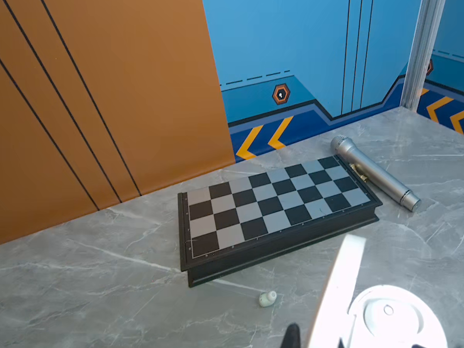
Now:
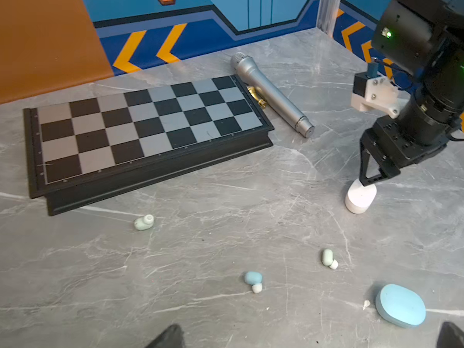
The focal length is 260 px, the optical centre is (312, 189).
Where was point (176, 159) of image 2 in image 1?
[294, 235]
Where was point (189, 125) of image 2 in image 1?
[303, 203]
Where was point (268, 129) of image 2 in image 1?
[376, 205]
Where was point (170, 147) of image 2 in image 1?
[288, 224]
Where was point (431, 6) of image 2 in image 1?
moved
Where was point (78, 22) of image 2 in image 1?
[219, 124]
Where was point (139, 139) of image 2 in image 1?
[263, 217]
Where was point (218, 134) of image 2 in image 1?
[330, 211]
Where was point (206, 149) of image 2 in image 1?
[320, 225]
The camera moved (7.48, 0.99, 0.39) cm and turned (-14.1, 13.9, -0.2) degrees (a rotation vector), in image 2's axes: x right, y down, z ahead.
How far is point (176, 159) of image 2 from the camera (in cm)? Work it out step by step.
Same point in image 1: (294, 235)
Lens distortion: small
Without the rotation = (294, 235) rotated by (14.1, -13.9, 0.2) degrees = (229, 171)
Disparity in x = 229 - 176 = 53 px
Pixels from centre = 229 - 312 = -83 px
Depth = (focal length × move right - pixels from centre × move ahead) / disparity = (260 × 7.48 - (-83) × 0.39) / 53 = (1944.8 - (-32.37)) / 53 = 1977.17 / 53 = 37.3 cm
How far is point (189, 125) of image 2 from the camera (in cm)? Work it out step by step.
Same point in image 1: (303, 203)
Lens distortion: small
Without the rotation = (303, 203) rotated by (14.1, -13.9, 0.2) degrees = (237, 137)
Disparity in x = 237 - 189 = 48 px
Pixels from centre = 237 - 312 = -75 px
Depth = (focal length × move right - pixels from centre × move ahead) / disparity = (260 × 7.48 - (-75) × 0.39) / 48 = (1944.8 - (-29.25)) / 48 = 1974.05 / 48 = 41.1 cm
